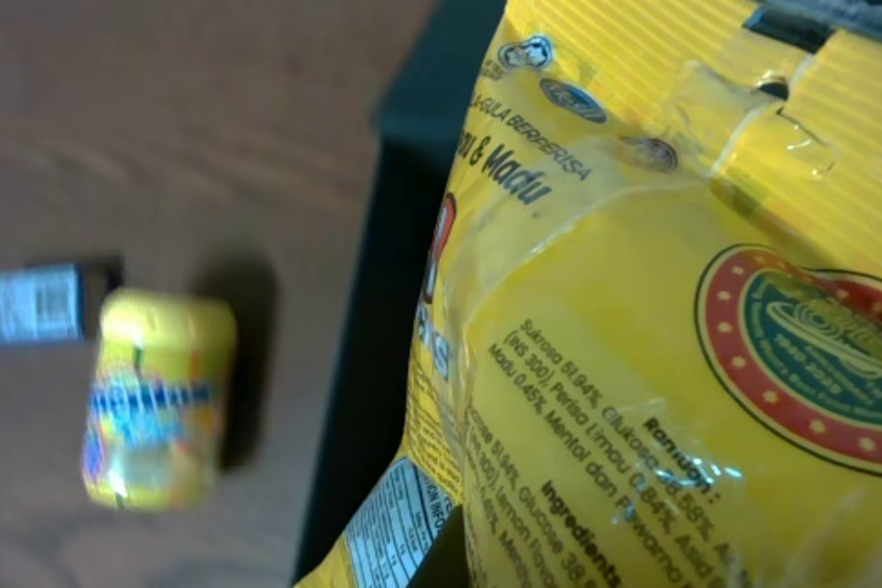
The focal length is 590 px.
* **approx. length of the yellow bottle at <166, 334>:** 0.094m
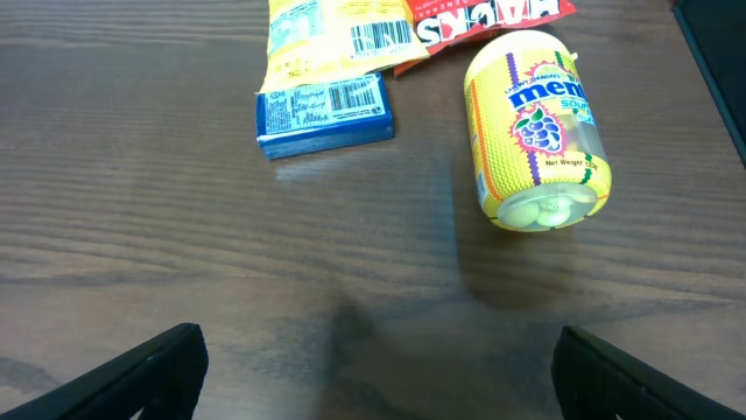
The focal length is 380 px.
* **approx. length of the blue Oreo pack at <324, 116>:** 0.076m
